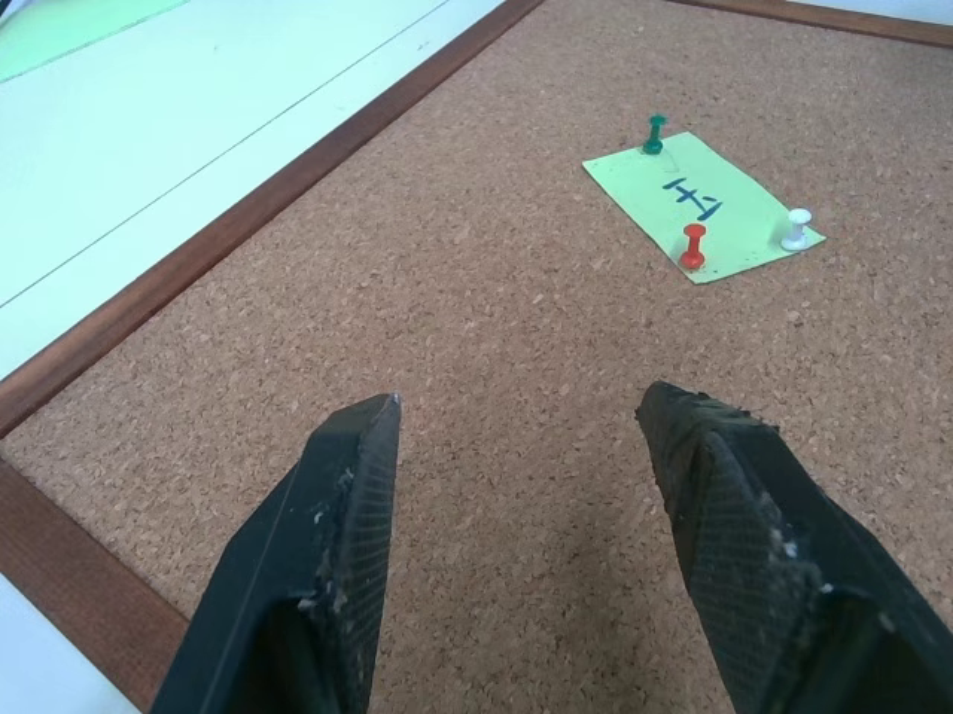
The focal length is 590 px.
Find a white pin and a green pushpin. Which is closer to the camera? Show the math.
White pin: at (795, 241), depth ≈ 18.9 cm
Green pushpin: at (652, 145), depth ≈ 22.8 cm
Comparison: 18.9 < 22.8
Answer: white pin
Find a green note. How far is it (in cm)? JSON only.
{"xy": [673, 189], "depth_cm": 21.4}
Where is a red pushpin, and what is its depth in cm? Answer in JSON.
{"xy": [693, 259], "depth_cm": 18.7}
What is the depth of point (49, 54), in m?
0.338
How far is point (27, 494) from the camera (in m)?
0.151
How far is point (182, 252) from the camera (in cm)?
20.7
